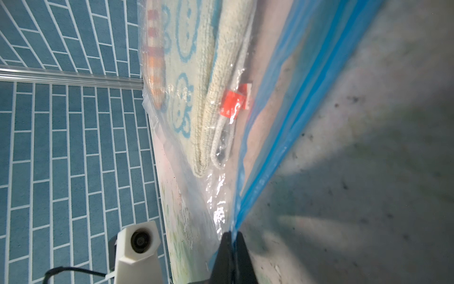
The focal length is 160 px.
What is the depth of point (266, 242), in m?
0.105
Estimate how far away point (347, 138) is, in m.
0.060
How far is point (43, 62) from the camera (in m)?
0.525
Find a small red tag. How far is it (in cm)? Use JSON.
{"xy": [234, 99], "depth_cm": 10.5}
